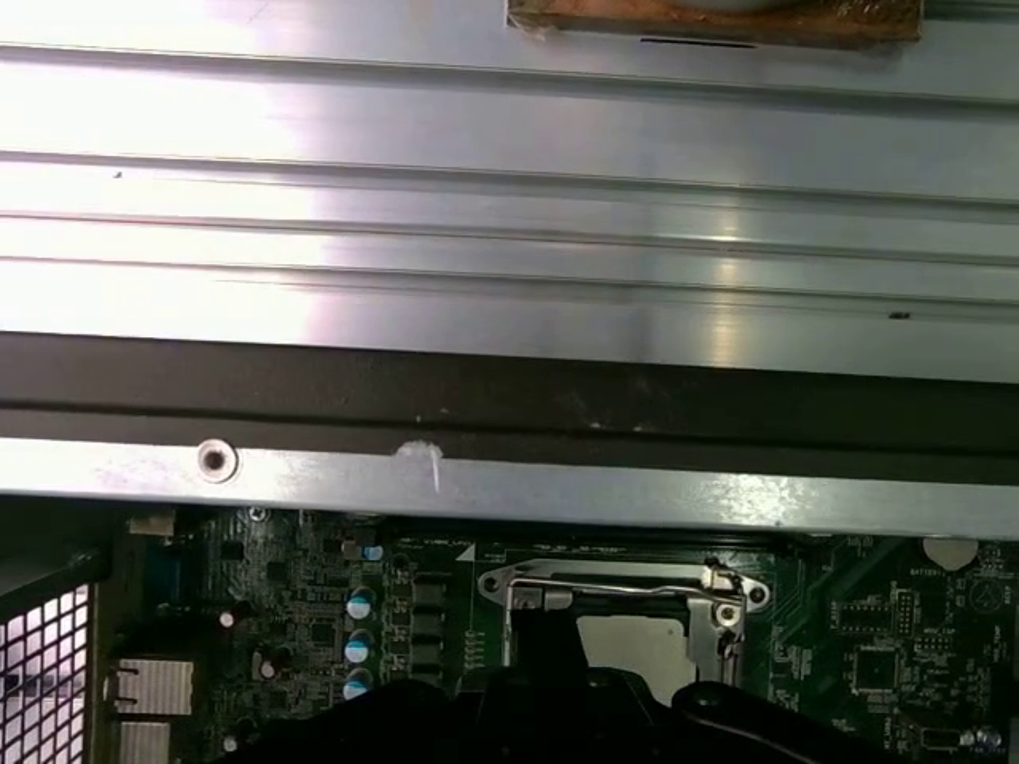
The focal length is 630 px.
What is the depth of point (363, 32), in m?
0.240
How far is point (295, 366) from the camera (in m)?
0.070
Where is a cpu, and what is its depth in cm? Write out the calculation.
Location: (650, 640)
Endpoints: (583, 616), (694, 674)
Apparent size = sqrt((694 - 583)**2 + (674 - 616)**2) = 125 px
True size ~ 4.4 cm
Distance from the camera = focal length * true size / apparent size = 630 * 4.4 / 125 = 22.2 cm
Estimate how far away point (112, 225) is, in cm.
24.0
